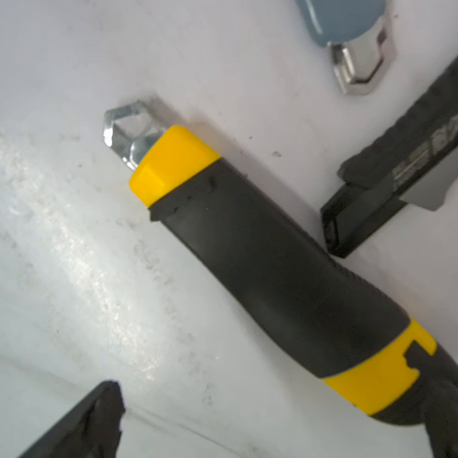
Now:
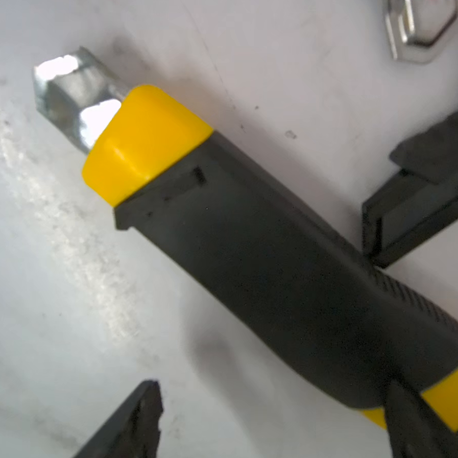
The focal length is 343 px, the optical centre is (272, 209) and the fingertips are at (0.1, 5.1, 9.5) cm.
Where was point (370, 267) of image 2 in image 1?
[328, 257]
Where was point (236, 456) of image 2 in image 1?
[259, 419]
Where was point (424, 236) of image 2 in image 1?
[370, 230]
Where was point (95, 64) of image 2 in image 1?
[145, 110]
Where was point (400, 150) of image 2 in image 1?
[343, 166]
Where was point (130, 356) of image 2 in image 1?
[170, 335]
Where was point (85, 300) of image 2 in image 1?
[136, 292]
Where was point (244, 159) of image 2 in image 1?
[241, 175]
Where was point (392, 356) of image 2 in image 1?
[345, 330]
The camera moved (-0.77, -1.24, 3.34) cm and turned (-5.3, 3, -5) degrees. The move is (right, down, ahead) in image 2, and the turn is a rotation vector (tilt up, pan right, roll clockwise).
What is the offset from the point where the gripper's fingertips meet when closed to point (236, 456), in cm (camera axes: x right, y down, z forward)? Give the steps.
In image 1: (259, 419)
Lens distortion: small
Without the rotation = (259, 419) rotated by (5.3, -3, 5) degrees = (226, 376)
Shift in y = 376 − 456 = -80 px
Pixels from centre = 376 − 209 = 167 px
Depth = (focal length × move down − pixels from centre × move ahead) / shift = (343 × (-1.24) − 167 × 3.34) / (-80) = (-425.32 − 557.78) / (-80) = -983.1 / (-80) = 12.3 cm
Right of the camera ≈ -1.3 cm
Down from the camera ≈ 8.3 cm
From the fingertips = (right, down, depth) − fingertips = (-1.3, 8.3, 12.3) − (0.1, 5.1, 9.5) = (-1.4, 3.2, 2.8) cm
Between the fingers? no
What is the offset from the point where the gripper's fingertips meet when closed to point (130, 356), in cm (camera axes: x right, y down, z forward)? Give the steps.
In image 1: (170, 335)
Lens distortion: small
Without the rotation = (170, 335) rotated by (5.3, -3, 5) degrees = (144, 292)
Shift in y = 292 − 356 = -64 px
Pixels from centre = 292 − 209 = 83 px
Depth = (focal length × move down − pixels from centre × move ahead) / shift = (343 × (-1.24) − 83 × 3.34) / (-64) = (-425.32 − 277.22) / (-64) = -702.54 / (-64) = 11.0 cm
Right of the camera ≈ -4.6 cm
Down from the camera ≈ 4.4 cm
From the fingertips = (right, down, depth) − fingertips = (-4.6, 4.4, 11.0) − (0.1, 5.1, 9.5) = (-4.7, -0.7, 1.5) cm
Between the fingers? no
